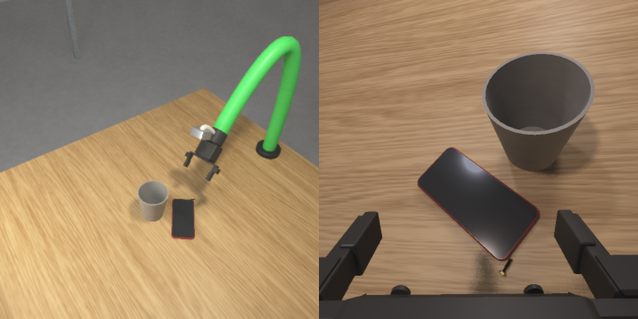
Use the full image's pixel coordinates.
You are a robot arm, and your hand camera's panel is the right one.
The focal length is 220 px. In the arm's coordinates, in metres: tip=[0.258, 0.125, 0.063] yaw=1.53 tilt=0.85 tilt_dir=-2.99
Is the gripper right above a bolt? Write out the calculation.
Bolt: pixel (505, 267)
Spot straight below the gripper: (497, 249)
Offset right in the picture ≈ 0.007 m
Offset up in the picture ≈ -0.016 m
Picture right, in the arm's axes = (cos(yaw), sin(yaw)) = (cos(1.53), sin(1.53)) = (0.041, 0.999)
Picture up, in the arm's axes = (-sin(yaw), cos(yaw)) = (-0.999, 0.041)
Move = offset right × picture right + offset up × picture up = 0.007 × (0.041, 0.999) + (-0.016) × (-0.999, 0.041) = (0.016, 0.006) m
New position = tip + move = (0.258, 0.125) + (0.016, 0.006) = (0.274, 0.131) m
Distance to move = √(0.016² + 0.006²) = 0.017 m
Lined up (within 0.02 m)? 0.017 < 0.02, so yes
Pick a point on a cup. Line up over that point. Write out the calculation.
Cup: pixel (537, 105)
Spot straight below the gripper: (497, 249)
Offset right in the picture ≈ 0.059 m
Offset up in the picture ≈ 0.152 m
Picture right, in the arm's axes = (cos(yaw), sin(yaw)) = (cos(1.53), sin(1.53)) = (0.041, 0.999)
Picture up, in the arm's axes = (-sin(yaw), cos(yaw)) = (-0.999, 0.041)
Move = offset right × picture right + offset up × picture up = 0.059 × (0.041, 0.999) + 0.152 × (-0.999, 0.041) = (-0.149, 0.065) m
New position = tip + move = (0.258, 0.125) + (-0.149, 0.065) = (0.109, 0.190) m
Distance to move = √((-0.149)² + 0.065²) = 0.163 m
Already lined up (within 0.02 m)? 0.163 ≥ 0.02, so no
